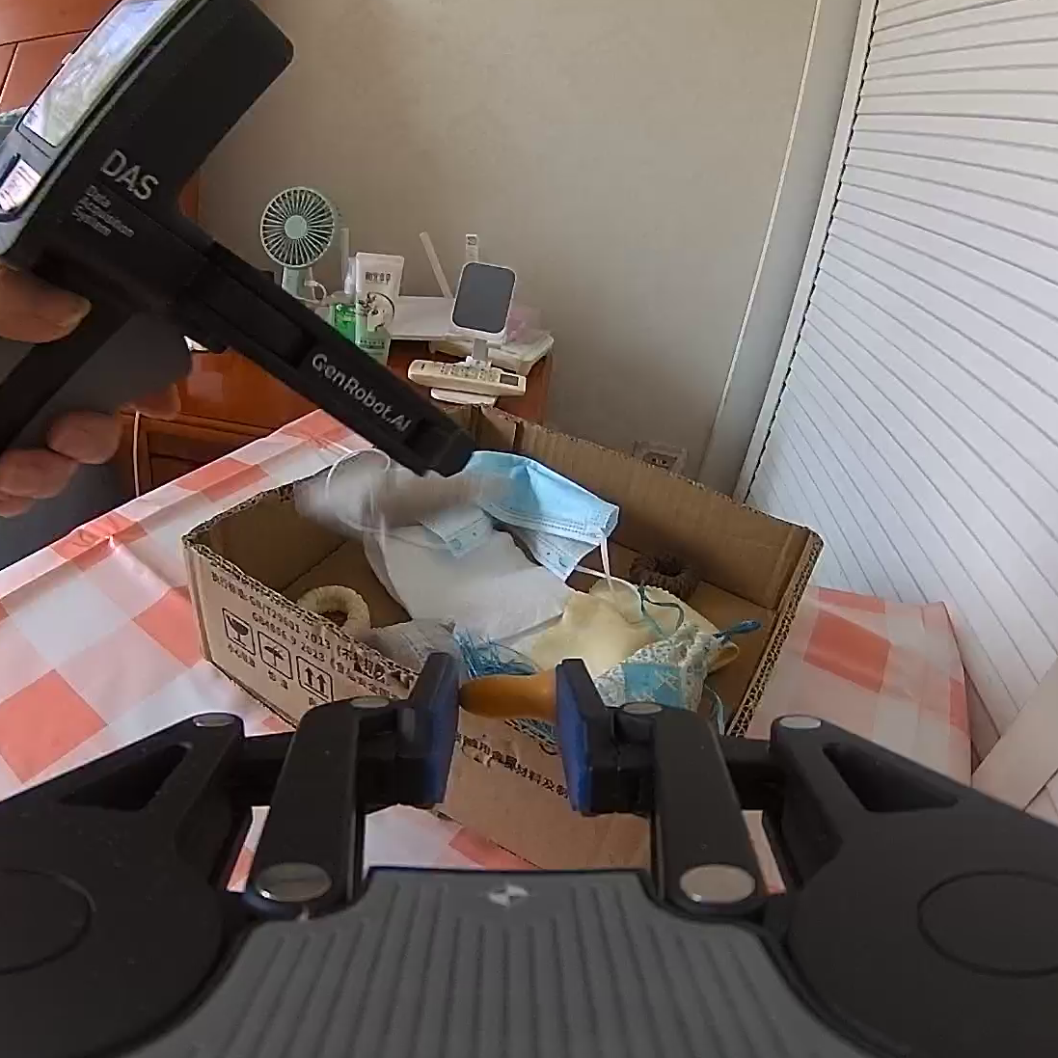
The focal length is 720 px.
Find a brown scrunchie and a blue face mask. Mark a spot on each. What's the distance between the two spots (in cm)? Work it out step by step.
Brown scrunchie: pixel (663, 571), depth ≈ 44.7 cm
Blue face mask: pixel (550, 510), depth ≈ 43.1 cm
Difference in the image plane ≈ 8.2 cm
Depth difference = 44.7 - 43.1 = 1.6 cm
Straight-line distance = sqrt(difference in the image plane^2 + depth difference^2) = sqrt(8.2^2 + 1.6^2) = 8.4 cm
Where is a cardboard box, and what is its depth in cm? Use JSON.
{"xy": [250, 593], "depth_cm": 29.0}
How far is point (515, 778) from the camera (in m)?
0.250
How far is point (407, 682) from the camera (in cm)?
25.8
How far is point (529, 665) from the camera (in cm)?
35.0
